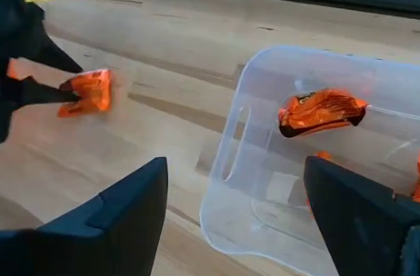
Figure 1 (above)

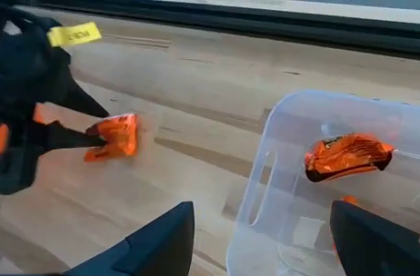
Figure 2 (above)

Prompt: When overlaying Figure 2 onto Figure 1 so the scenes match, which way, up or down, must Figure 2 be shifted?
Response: Up.

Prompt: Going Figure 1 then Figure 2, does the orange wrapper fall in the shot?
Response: Yes.

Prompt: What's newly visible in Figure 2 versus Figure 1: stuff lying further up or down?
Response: Up.

